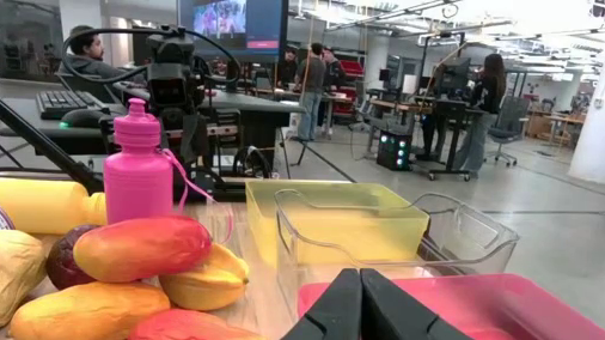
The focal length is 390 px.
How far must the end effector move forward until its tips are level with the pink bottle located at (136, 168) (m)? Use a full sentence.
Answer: Along the tool axis, the pink bottle located at (136, 168) sits beyond the tool tip by 0.292 meters.
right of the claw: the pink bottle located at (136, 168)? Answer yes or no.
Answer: No.
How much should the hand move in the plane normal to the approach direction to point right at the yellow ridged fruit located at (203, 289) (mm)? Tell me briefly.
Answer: It's 127 millimeters left and 144 millimeters down.
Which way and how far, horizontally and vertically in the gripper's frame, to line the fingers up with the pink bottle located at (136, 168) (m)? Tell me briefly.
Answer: Move 0.201 meters left and 0.037 meters down.
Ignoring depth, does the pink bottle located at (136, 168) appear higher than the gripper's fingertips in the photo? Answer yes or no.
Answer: Yes.
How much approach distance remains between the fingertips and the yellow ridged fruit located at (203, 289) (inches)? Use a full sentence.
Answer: Ignoring sideways offset, the yellow ridged fruit located at (203, 289) is ahead of the fingertips along the gripper's axis by 9.2 inches.
